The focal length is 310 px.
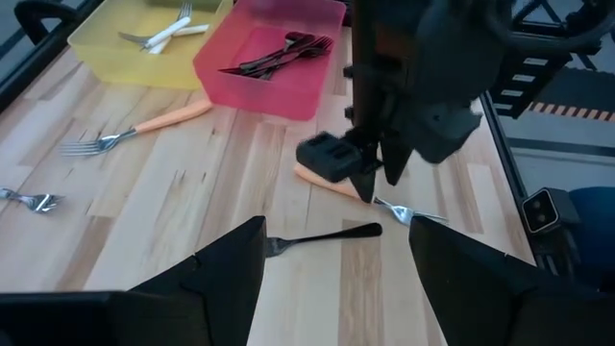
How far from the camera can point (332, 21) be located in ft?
1.95

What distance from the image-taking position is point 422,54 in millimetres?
177

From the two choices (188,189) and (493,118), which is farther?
(493,118)

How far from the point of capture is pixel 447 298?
0.271ft

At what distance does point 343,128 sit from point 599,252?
33.1cm

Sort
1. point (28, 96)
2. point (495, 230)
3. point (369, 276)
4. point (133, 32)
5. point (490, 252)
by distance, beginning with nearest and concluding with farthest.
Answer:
point (490, 252)
point (369, 276)
point (495, 230)
point (28, 96)
point (133, 32)

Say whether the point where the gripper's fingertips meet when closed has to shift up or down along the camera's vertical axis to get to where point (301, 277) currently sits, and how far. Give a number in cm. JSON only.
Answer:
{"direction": "down", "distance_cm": 9.0}

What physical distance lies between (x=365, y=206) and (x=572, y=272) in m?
0.23

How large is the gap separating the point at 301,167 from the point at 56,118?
14.10 inches

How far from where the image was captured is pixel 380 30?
20.5 cm

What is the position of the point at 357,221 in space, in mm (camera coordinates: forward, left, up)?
(381, -58, -55)

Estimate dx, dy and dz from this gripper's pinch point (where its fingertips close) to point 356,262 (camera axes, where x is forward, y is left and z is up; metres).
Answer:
(0.241, -0.041, -0.078)

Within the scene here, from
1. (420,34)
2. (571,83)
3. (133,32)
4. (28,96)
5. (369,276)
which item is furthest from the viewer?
(571,83)

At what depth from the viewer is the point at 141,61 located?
0.45 metres

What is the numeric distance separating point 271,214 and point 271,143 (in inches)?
4.45

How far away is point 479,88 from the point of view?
201 mm

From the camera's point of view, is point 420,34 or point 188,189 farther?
point 188,189

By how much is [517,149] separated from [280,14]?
1.55 m

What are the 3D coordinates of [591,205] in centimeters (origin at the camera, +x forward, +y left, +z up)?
(35.0, -31.9, -3.3)

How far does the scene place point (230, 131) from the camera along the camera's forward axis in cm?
45.1

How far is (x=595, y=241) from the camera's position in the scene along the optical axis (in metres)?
0.33

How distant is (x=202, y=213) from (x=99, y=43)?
34.8 centimetres

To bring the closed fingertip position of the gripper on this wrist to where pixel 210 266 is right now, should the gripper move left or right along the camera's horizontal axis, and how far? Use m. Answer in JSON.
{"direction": "left", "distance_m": 0.032}

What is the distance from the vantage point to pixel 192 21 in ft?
1.96

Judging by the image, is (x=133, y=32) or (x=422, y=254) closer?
(x=422, y=254)

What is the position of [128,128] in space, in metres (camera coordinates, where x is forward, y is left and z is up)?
(0.440, 0.260, 0.068)

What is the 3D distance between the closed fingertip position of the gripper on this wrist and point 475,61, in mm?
150
